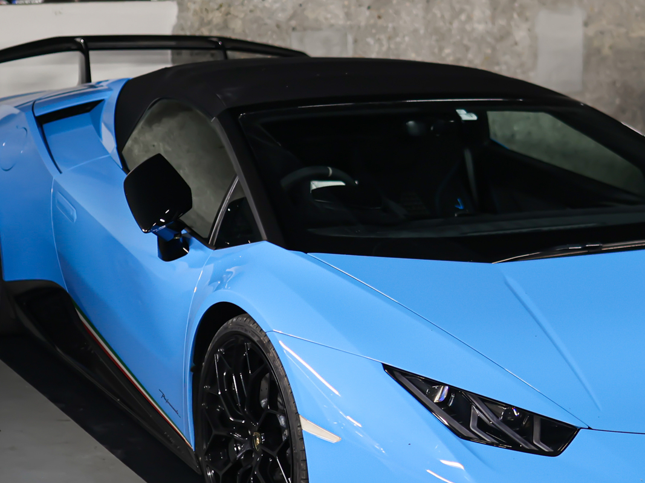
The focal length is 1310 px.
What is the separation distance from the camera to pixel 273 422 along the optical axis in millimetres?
3239

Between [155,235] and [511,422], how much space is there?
1449mm

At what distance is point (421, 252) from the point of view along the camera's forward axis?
11.1 feet

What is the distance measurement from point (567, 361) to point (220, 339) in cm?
95

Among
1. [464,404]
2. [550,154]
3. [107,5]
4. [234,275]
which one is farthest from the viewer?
[107,5]

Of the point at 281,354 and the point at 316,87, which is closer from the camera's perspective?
the point at 281,354

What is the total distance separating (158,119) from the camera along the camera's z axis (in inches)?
168

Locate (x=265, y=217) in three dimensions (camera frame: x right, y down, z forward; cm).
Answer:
(-15, -6, 349)

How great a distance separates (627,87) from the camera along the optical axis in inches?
337

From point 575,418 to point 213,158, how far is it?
1.52 m

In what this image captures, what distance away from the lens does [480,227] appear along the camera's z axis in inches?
141

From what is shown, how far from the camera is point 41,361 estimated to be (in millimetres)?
5577

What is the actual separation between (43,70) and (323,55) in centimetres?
159

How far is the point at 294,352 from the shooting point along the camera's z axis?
311cm

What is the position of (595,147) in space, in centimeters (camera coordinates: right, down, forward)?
(87, -30, 412)

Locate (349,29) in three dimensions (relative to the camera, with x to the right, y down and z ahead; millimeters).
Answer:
(164, -1253, 7831)

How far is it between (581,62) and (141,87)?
453 centimetres

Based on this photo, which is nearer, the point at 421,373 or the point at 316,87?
the point at 421,373

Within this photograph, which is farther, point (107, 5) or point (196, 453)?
point (107, 5)

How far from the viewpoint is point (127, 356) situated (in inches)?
161

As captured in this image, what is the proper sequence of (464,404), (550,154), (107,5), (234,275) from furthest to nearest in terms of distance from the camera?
(107,5) → (550,154) → (234,275) → (464,404)

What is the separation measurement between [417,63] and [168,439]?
4.99 feet

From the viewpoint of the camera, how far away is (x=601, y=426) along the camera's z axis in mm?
2772
